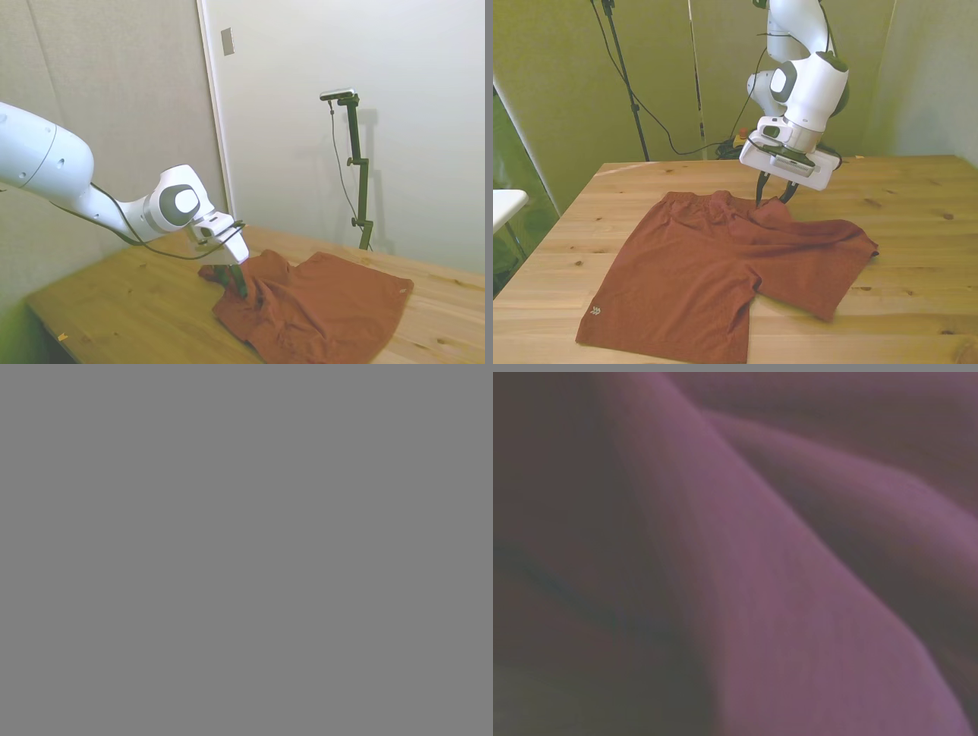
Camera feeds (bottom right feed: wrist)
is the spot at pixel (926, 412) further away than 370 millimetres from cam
no
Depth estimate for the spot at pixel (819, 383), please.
~204 millimetres
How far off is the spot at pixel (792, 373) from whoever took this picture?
~201 millimetres
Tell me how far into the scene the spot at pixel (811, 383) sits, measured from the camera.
~203 millimetres
